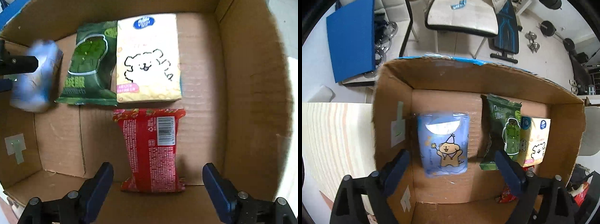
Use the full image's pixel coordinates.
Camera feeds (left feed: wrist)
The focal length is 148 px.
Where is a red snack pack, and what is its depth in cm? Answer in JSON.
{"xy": [152, 148], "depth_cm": 14.5}
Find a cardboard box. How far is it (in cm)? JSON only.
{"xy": [249, 97], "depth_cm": 10.8}
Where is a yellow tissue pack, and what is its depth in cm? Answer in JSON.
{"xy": [148, 59], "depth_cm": 12.1}
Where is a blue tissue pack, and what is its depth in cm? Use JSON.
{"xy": [35, 76], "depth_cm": 15.4}
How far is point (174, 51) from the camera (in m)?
0.12
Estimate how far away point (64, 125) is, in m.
0.19
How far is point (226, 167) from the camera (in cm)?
16.2
